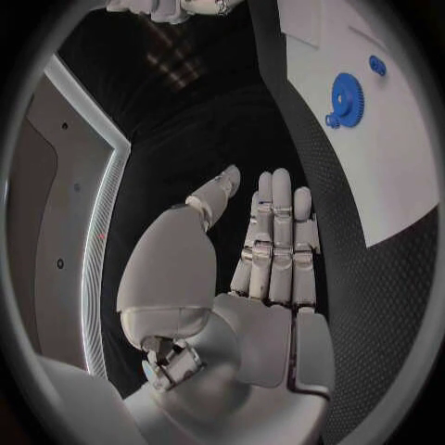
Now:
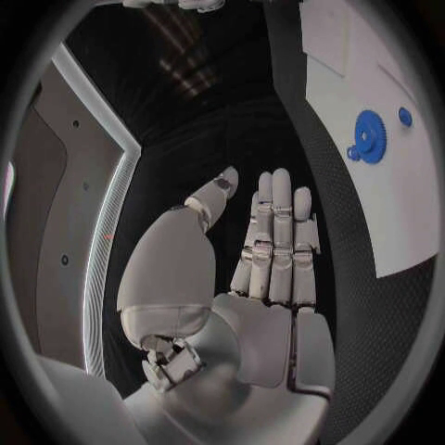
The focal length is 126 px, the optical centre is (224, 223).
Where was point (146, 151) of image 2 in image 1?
[136, 147]
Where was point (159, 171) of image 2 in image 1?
[150, 165]
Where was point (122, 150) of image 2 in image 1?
[112, 148]
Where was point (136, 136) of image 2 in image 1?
[125, 133]
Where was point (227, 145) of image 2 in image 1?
[216, 134]
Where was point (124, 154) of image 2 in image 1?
[114, 152]
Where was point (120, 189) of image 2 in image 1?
[112, 188]
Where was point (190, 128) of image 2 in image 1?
[179, 121]
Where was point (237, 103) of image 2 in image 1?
[226, 93]
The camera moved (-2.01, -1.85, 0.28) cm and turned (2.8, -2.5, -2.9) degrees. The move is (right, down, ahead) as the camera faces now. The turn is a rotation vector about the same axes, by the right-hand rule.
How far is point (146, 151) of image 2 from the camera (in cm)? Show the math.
Match in image 1: (136, 147)
Lens distortion: too large to triangulate
Depth by eye ≈ 141.3 cm
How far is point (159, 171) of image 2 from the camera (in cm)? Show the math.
Match in image 1: (150, 165)
Lens distortion: too large to triangulate
Depth by eye ≈ 114.6 cm
